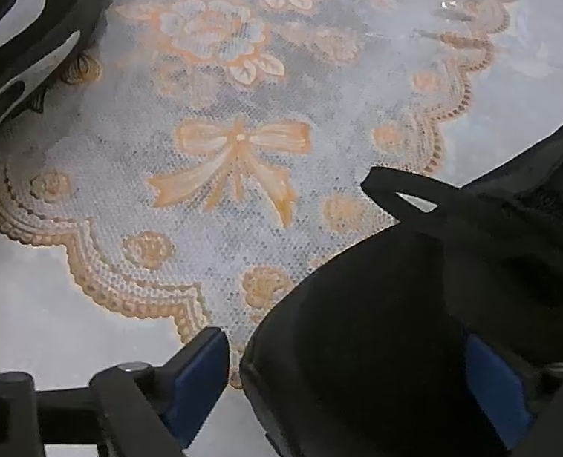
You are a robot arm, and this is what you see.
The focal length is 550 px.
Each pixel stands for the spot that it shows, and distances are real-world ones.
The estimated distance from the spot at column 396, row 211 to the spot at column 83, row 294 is thirteen centimetres.
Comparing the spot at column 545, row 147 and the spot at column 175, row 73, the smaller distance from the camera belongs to the spot at column 545, row 147.
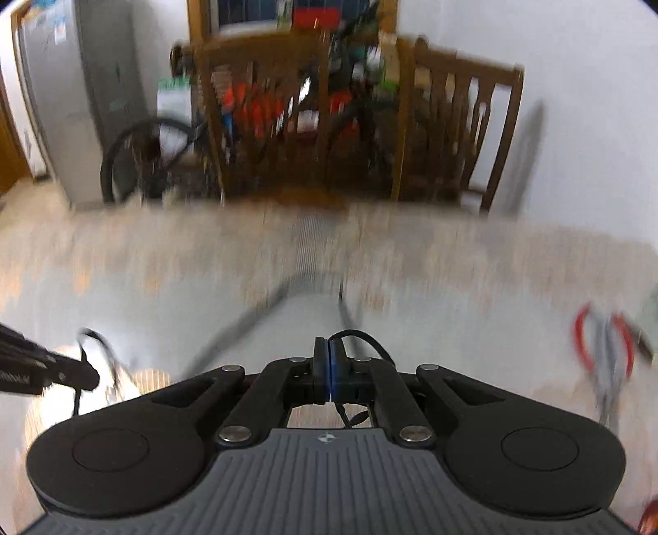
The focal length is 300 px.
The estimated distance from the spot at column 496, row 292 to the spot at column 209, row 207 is thirty-six centimetres.
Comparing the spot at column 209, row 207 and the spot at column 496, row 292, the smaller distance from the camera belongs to the spot at column 496, row 292.
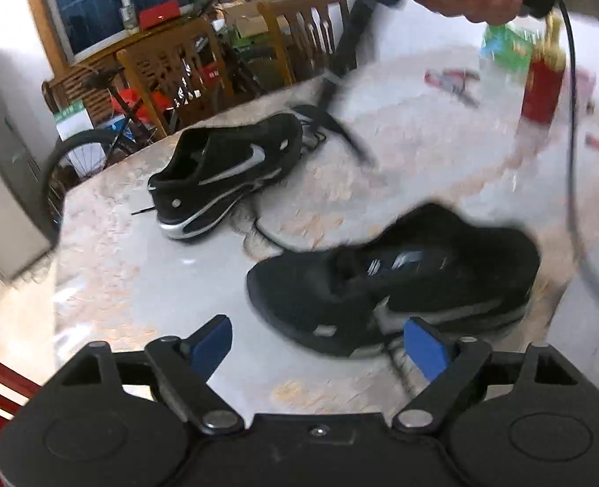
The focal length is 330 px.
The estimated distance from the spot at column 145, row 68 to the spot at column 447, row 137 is one hundred twenty-three centimetres.
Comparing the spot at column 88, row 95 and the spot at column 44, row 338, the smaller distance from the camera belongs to the spot at column 44, row 338.
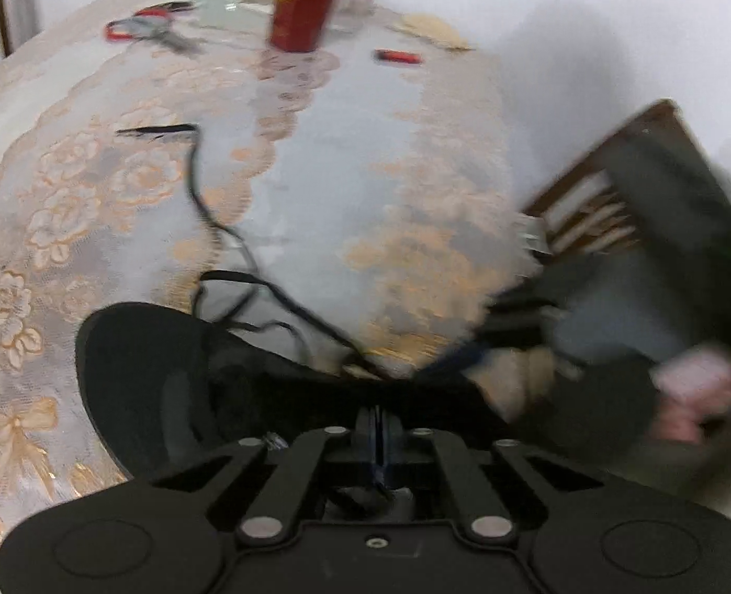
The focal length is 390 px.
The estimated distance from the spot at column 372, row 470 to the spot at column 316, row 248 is twenty-four centimetres.
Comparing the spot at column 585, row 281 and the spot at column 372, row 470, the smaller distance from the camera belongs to the spot at column 372, row 470.
